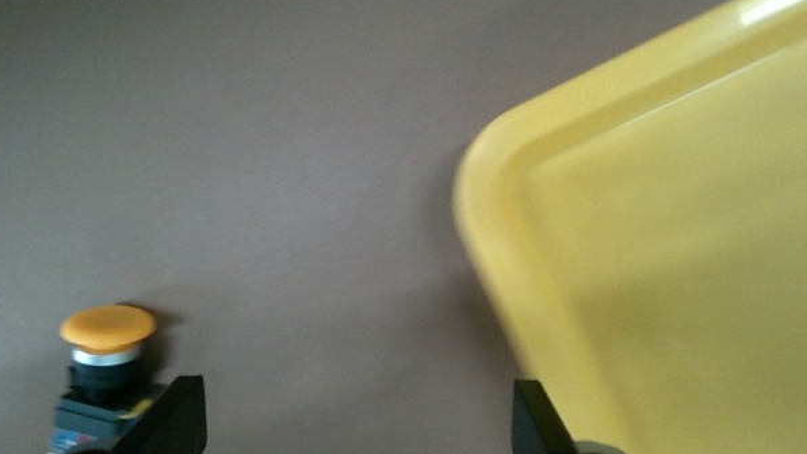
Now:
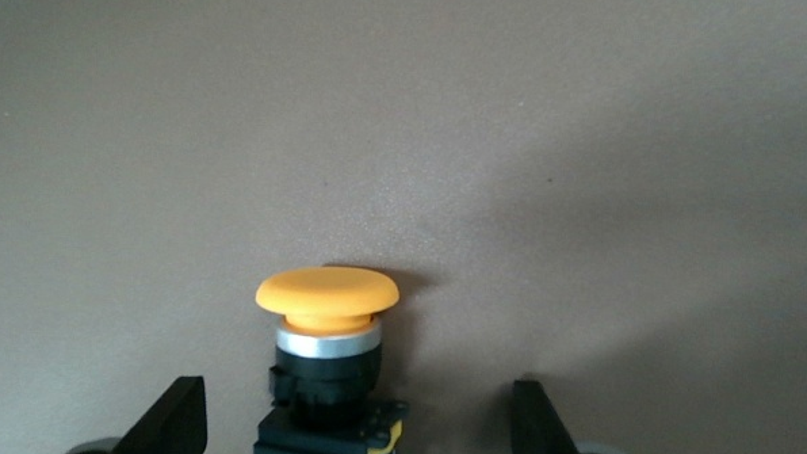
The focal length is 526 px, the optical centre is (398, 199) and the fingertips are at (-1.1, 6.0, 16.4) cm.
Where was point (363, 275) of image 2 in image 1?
[135, 316]
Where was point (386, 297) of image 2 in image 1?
[146, 330]
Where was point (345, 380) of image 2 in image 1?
[113, 377]
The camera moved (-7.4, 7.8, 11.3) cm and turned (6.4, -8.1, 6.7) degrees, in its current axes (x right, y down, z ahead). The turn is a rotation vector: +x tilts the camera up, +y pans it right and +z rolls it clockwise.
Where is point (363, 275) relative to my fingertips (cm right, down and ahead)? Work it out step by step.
Match in image 1: (135, 316)
Lens distortion: small
Corrected for the turn = (135, 316) rotated by (-6.4, 8.1, -6.7) degrees = (233, 396)
Parallax in x = 233 − 363 = -130 px
Pixels from centre = 233 − 398 = -165 px
Depth = (focal length × move right − pixels from centre × move ahead) / parallax = (526 × (-7.4) − (-165) × 11.3) / (-130) = (-3892.4 − (-1864.5)) / (-130) = -2027.9 / (-130) = 15.6 cm
Right of the camera = (x − centre x) × depth / focal length = (363 − 398) × 15.6 / 526 = -1.0 cm
Down from the camera = (y − centre y) × depth / focal length = (275 − 199) × 15.6 / 526 = 2.3 cm
From the fingertips = (right, down, depth) − fingertips = (-1.0, 2.3, 15.6) − (-1.1, 6.0, 16.4) = (0.1, -3.7, -0.8) cm
Between the fingers? no
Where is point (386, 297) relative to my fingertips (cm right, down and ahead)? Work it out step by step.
Match in image 1: (146, 330)
Lens distortion: small
Corrected for the turn = (146, 330) rotated by (-6.4, 8.1, -6.7) degrees = (244, 410)
Parallax in x = 244 − 386 = -142 px
Pixels from centre = 244 − 398 = -154 px
Depth = (focal length × move right − pixels from centre × move ahead) / parallax = (526 × (-7.4) − (-154) × 11.3) / (-142) = (-3892.4 − (-1740.2)) / (-142) = -2152.2 / (-142) = 15.2 cm
Right of the camera = (x − centre x) × depth / focal length = (386 − 398) × 15.2 / 526 = -0.3 cm
Down from the camera = (y − centre y) × depth / focal length = (297 − 199) × 15.2 / 526 = 2.8 cm
From the fingertips = (right, down, depth) − fingertips = (-0.3, 2.8, 15.2) − (-1.1, 6.0, 16.4) = (0.8, -3.2, -1.2) cm
Between the fingers? no
